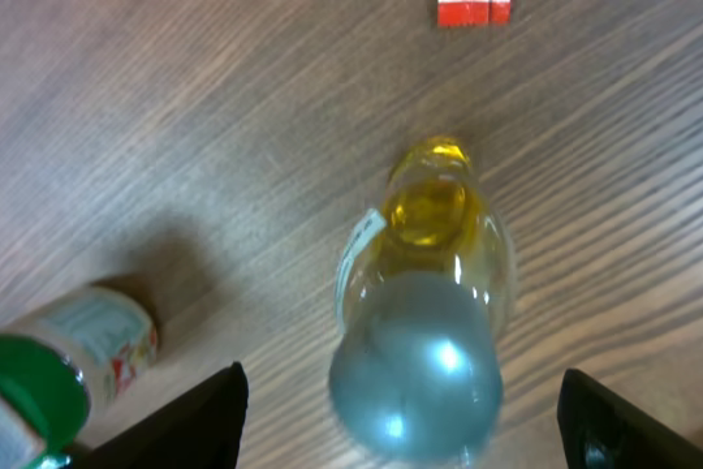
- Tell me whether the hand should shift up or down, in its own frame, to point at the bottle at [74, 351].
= down
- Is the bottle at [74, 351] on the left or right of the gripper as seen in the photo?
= left
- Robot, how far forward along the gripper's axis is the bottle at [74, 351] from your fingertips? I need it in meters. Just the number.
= 0.093
